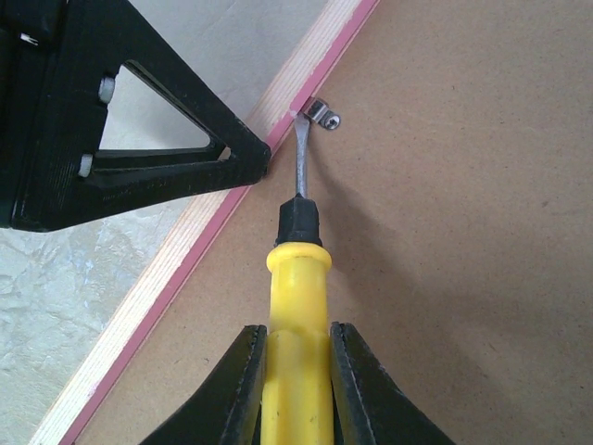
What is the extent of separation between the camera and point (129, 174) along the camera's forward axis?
0.365 feet

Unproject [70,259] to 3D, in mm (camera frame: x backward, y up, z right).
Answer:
(-202, -22, -127)

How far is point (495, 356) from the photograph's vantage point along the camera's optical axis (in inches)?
3.95

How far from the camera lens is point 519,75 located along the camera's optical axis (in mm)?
117

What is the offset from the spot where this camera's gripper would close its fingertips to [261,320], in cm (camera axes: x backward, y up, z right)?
(-3.8, -0.3, -1.4)

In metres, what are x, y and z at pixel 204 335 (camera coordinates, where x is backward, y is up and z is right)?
(-0.143, -0.045, -0.036)

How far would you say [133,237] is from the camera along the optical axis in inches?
7.30

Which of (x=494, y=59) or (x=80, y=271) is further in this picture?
(x=80, y=271)

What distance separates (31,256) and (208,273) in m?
0.143

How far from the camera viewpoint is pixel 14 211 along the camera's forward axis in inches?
3.44

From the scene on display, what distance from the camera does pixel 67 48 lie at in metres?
0.081

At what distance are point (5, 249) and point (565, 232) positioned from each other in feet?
0.970

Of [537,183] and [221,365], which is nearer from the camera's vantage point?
[221,365]

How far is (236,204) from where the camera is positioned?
152 mm

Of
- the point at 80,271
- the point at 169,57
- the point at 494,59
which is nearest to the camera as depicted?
the point at 169,57

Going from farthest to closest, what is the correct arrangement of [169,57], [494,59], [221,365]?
1. [494,59]
2. [169,57]
3. [221,365]

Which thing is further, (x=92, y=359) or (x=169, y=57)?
(x=92, y=359)

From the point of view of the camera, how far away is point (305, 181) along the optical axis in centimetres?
12.6

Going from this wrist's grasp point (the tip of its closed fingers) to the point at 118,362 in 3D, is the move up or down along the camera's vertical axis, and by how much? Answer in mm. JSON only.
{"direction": "down", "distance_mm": 29}

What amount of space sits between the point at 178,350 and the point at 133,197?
0.228 ft

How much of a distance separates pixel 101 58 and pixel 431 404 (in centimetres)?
12.8

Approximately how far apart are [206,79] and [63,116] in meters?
0.120

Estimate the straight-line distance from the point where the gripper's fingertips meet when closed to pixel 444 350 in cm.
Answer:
4.4

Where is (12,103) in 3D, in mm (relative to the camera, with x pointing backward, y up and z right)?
(-79, 26, -63)

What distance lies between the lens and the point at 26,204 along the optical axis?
88 millimetres

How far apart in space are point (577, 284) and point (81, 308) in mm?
212

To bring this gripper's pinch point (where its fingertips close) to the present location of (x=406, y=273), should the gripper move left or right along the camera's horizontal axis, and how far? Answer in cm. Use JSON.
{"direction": "right", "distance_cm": 3.4}
